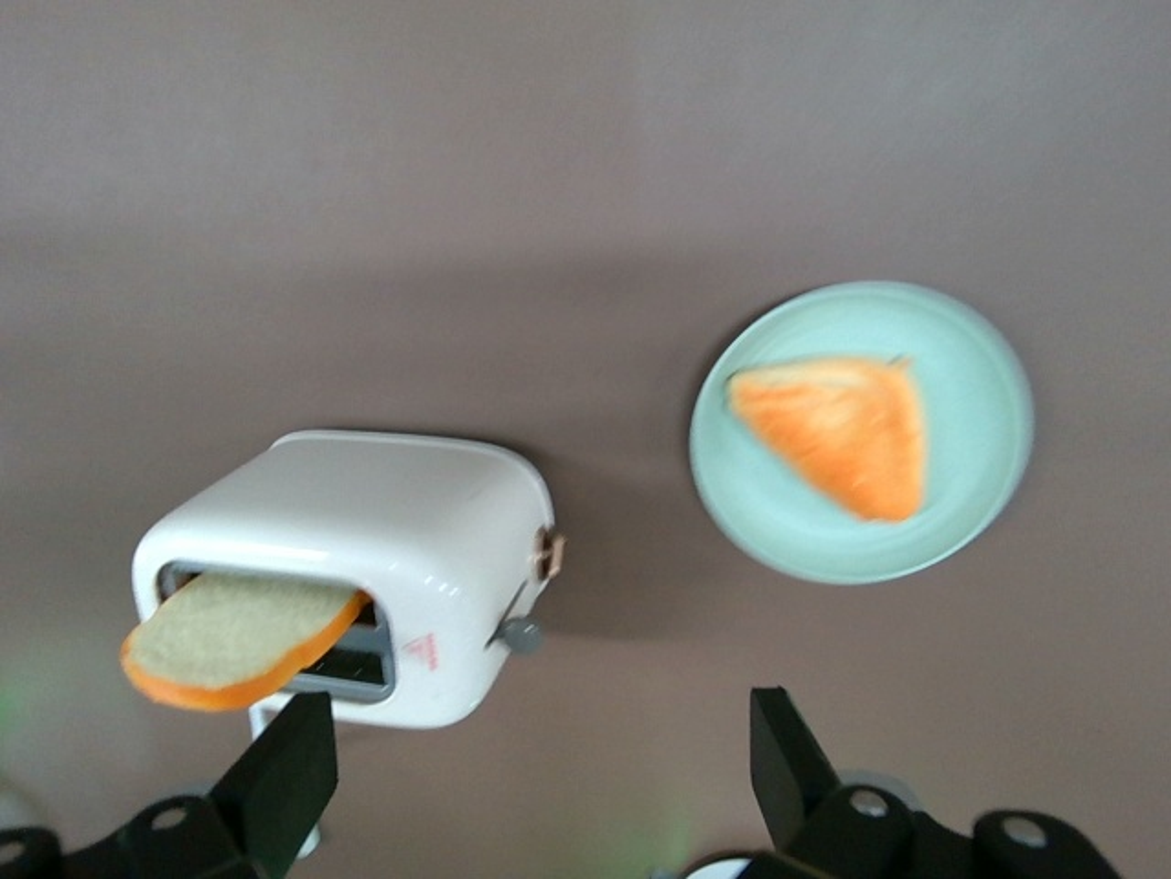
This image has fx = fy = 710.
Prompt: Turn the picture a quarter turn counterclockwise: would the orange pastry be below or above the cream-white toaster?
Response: above

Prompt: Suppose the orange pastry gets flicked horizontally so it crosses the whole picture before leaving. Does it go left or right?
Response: left

